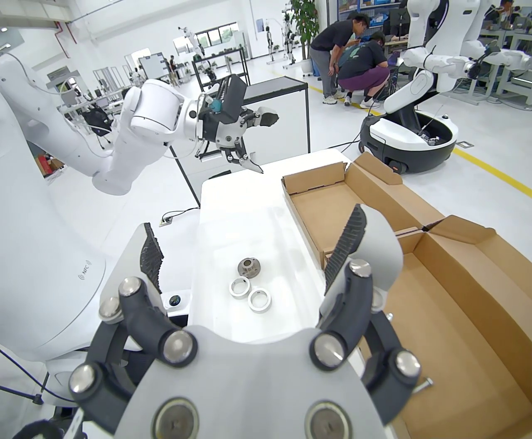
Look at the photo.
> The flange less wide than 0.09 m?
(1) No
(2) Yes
2
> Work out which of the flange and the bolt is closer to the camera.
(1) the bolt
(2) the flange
1
